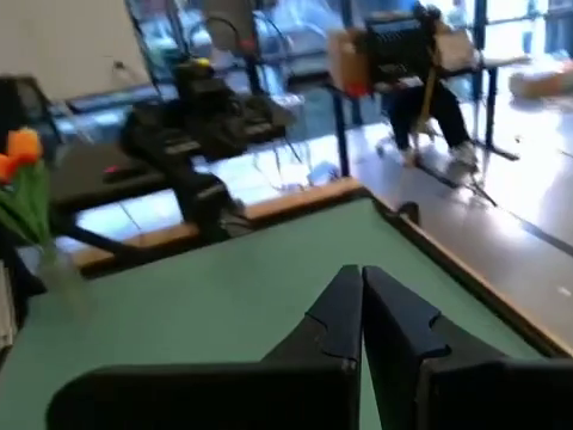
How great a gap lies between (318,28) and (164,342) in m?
3.658

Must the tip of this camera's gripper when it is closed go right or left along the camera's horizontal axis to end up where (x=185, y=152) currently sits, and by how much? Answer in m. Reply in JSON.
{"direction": "left", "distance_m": 0.173}

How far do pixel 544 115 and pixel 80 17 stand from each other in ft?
14.167

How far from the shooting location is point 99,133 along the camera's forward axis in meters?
3.197

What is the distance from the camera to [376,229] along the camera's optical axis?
82.8 cm

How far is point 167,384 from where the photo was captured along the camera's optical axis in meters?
0.036

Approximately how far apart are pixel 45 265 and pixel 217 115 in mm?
383

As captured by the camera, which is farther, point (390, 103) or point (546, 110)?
point (546, 110)

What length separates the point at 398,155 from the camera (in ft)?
11.753

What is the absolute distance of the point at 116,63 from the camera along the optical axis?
10.051 ft

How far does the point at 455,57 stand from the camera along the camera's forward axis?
2.851 metres

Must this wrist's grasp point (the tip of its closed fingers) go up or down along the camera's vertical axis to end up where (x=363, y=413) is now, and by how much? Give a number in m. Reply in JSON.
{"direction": "down", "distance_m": 0.224}

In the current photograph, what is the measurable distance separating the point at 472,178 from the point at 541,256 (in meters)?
1.073

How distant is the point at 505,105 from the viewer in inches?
171.88

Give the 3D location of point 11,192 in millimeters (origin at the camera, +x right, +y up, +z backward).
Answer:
(-402, 32, -616)

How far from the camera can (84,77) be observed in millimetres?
3026

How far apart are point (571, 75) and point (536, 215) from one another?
10.733 ft

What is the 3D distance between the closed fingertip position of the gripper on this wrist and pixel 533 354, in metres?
0.512

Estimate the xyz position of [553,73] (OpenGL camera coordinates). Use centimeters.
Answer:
(320.8, 170.9, -430.9)

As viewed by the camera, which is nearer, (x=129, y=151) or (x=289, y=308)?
(x=289, y=308)

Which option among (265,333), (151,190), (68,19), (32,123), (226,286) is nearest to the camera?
(265,333)

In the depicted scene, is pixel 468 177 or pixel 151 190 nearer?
pixel 151 190

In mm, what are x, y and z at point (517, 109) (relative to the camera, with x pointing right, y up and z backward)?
(2681, 1231, -4217)

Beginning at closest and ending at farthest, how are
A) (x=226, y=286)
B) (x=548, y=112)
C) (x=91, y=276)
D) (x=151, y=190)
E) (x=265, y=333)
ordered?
(x=265, y=333), (x=226, y=286), (x=91, y=276), (x=151, y=190), (x=548, y=112)

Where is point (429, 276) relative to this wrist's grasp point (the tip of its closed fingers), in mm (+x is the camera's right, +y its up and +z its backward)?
(229, -90, -554)

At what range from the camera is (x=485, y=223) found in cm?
234.7

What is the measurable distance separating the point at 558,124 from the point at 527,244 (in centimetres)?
224.7
